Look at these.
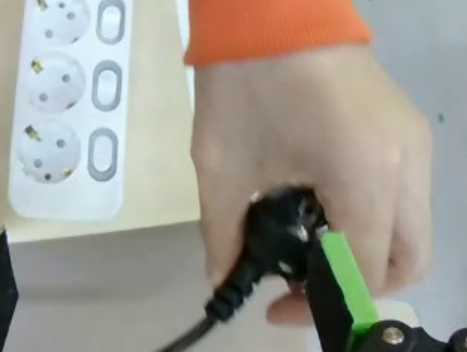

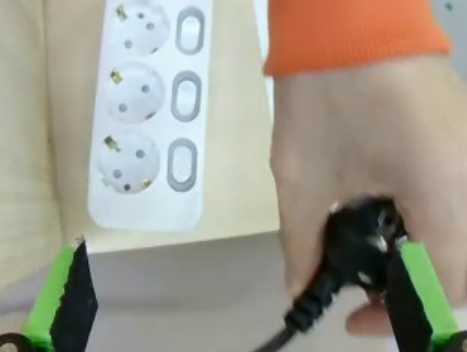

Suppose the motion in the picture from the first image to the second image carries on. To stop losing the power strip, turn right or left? Right
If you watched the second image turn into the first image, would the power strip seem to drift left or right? Left
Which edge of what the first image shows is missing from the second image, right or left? Right
